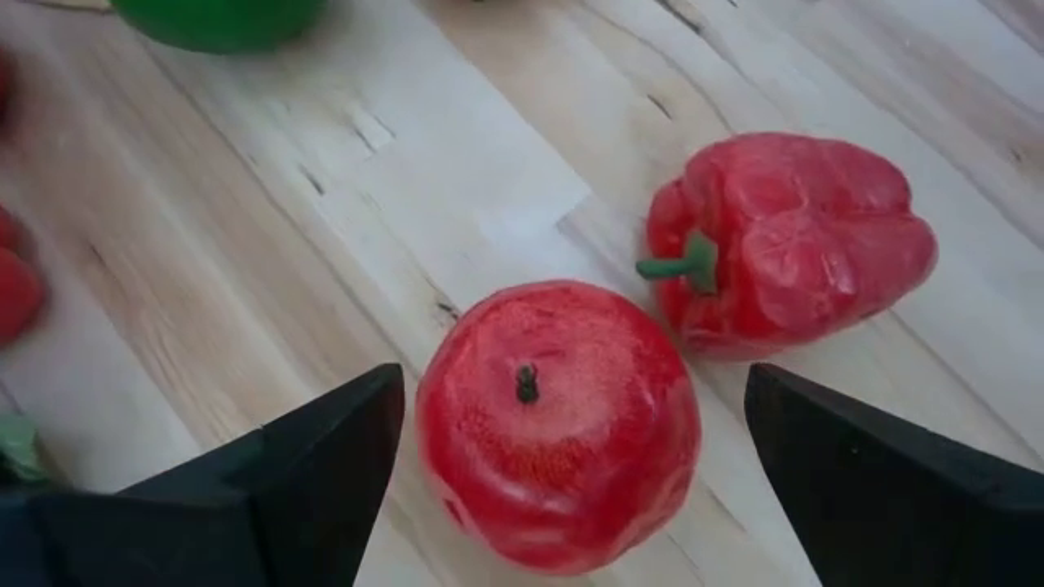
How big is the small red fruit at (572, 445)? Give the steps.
Physical span: about 6.9 cm
Edges: (476, 305), (638, 542)
Span in pixels = sqrt((638 - 476)^2 + (542 - 305)^2) = 287 px
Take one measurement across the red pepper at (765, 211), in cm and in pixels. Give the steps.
Physical span: about 5.9 cm
Edges: (730, 140), (826, 333)
Span in pixels = sqrt((826 - 730)^2 + (333 - 140)^2) = 216 px
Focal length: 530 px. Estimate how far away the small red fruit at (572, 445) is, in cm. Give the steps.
Distance from the camera = focal length * physical span / span in pixels = 530 * 6.9 / 287 = 12.7 cm
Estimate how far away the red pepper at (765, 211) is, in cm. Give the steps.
Distance from the camera = focal length * physical span / span in pixels = 530 * 5.9 / 216 = 14.5 cm
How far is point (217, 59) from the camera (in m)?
0.23
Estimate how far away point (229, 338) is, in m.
0.20
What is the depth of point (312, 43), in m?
0.23
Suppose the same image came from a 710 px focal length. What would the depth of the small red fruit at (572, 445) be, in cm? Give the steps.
Distance from the camera = focal length * physical span / span in pixels = 710 * 6.9 / 287 = 17.1 cm
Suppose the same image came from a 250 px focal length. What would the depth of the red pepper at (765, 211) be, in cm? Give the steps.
Distance from the camera = focal length * physical span / span in pixels = 250 * 5.9 / 216 = 6.8 cm
